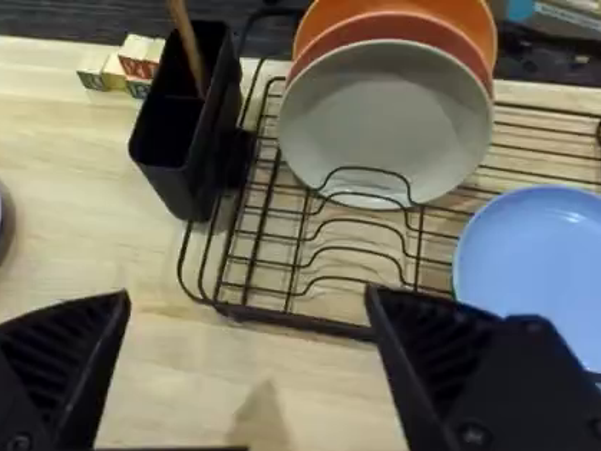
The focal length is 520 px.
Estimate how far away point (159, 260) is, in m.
0.51
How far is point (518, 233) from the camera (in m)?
0.46
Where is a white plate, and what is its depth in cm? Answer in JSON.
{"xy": [385, 117], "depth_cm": 45.1}
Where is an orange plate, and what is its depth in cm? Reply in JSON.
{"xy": [392, 22], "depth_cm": 39.1}
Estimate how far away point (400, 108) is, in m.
0.44
